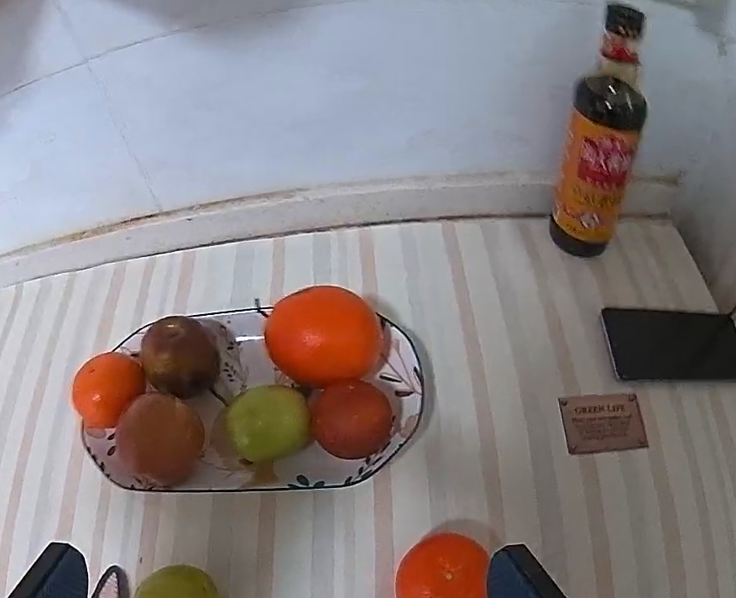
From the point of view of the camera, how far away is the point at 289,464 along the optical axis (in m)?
0.35

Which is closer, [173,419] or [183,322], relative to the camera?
[173,419]

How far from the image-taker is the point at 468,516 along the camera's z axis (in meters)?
0.34

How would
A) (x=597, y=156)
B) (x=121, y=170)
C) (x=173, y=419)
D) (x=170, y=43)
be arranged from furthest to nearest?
(x=121, y=170)
(x=597, y=156)
(x=170, y=43)
(x=173, y=419)

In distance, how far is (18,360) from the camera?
1.461 feet

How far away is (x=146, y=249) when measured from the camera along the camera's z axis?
50.9 cm

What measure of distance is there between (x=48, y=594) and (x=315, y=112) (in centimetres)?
41.1

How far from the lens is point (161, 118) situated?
0.41 meters

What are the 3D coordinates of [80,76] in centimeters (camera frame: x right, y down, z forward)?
(-22.2, -19.6, 35.4)

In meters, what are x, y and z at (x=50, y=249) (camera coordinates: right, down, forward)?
(-0.337, -0.068, 0.487)

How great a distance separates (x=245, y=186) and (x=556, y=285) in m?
0.30

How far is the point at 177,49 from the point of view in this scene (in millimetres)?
356

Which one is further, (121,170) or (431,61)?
(121,170)

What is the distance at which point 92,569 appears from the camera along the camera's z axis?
0.32 m

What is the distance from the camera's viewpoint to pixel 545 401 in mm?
388

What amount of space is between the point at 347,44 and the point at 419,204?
0.18 metres

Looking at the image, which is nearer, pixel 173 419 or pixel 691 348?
pixel 173 419

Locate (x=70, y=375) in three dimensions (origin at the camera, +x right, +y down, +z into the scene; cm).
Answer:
(-27.9, 6.3, 43.0)

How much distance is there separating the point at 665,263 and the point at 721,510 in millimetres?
249

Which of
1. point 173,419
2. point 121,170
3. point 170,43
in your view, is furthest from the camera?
point 121,170

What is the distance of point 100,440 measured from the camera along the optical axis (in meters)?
0.36

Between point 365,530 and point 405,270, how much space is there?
236 mm

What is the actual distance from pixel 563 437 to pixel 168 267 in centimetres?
40.0
